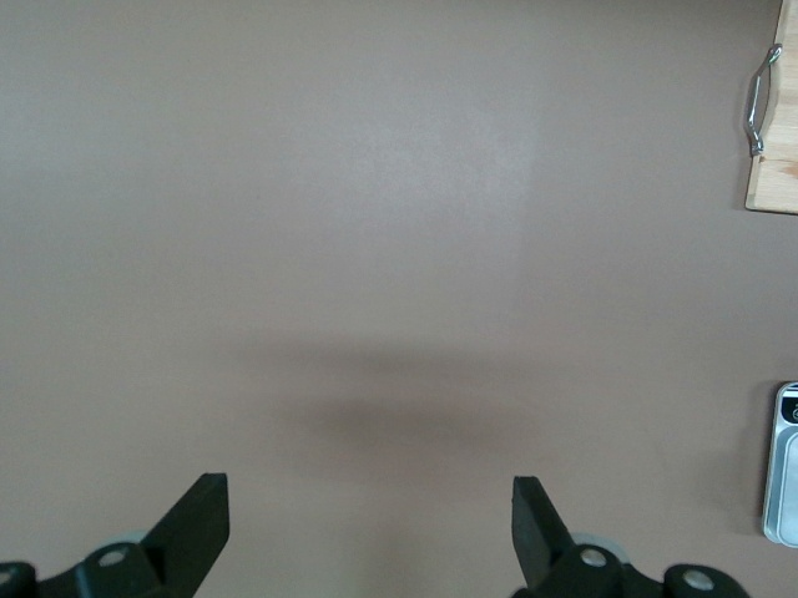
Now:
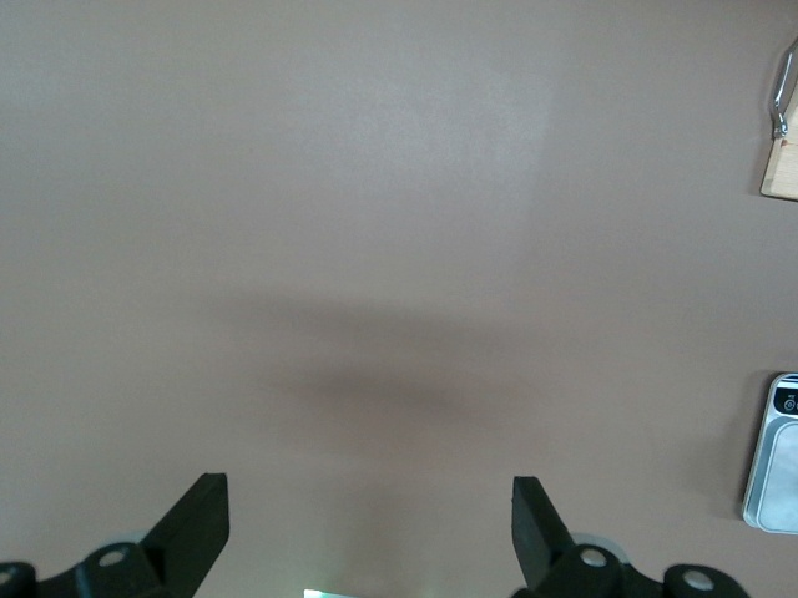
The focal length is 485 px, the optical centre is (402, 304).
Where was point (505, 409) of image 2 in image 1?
[513, 432]
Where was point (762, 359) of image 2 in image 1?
[765, 369]
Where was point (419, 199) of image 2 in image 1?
[416, 233]
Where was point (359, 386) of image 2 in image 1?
[369, 416]
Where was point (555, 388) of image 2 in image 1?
[561, 408]
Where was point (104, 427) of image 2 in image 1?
[123, 468]
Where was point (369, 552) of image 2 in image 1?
[387, 584]
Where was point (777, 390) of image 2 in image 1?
[783, 400]
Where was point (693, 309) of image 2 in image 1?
[691, 323]
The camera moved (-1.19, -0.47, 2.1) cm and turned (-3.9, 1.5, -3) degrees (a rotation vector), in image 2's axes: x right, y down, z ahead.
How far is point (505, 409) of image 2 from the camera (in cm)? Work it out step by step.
Match in image 1: (513, 432)
Lens distortion: small
With the camera's turn undone = (513, 432) rotated by (3.9, -1.5, 3) degrees = (492, 402)
Disparity in x = 492 - 505 = -13 px
Pixels from centre = 492 - 402 = 90 px
Depth = (focal length * move right - pixels from centre * move ahead) / disparity = (485 * (-1.19) - 90 * 2.1) / (-13) = (-577.15 - 189) / (-13) = -766.15 / (-13) = 58.9 cm
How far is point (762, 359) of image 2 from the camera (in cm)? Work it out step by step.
Match in image 1: (765, 369)
Lens distortion: small
With the camera's turn undone = (765, 369) rotated by (3.9, -1.5, 3) degrees = (740, 353)
Disparity in x = 740 - 762 = -22 px
Pixels from centre = 740 - 402 = 338 px
Depth = (focal length * move right - pixels from centre * move ahead) / disparity = (485 * (-1.19) - 338 * 2.1) / (-22) = (-577.15 - 709.8) / (-22) = -1286.95 / (-22) = 58.5 cm
